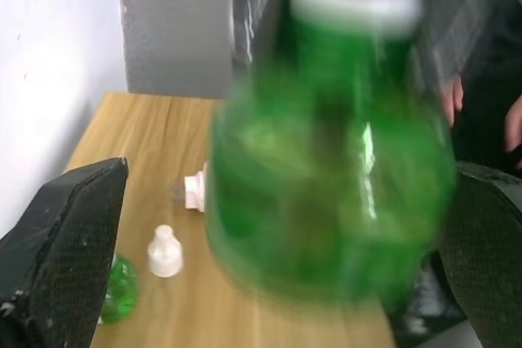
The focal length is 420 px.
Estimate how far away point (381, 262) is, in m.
0.08
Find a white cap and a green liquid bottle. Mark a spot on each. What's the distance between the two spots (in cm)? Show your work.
White cap: at (166, 260), depth ≈ 33.5 cm
Green liquid bottle: at (332, 164), depth ≈ 7.6 cm
Offset across the image ≈ 12.1 cm
Depth offset = 33.5 − 7.6 = 25.9 cm
Total distance = √(offset across the image² + depth offset²) = √(12.1² + 25.9²) = 28.6 cm
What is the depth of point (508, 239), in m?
0.07
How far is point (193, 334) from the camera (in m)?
0.31
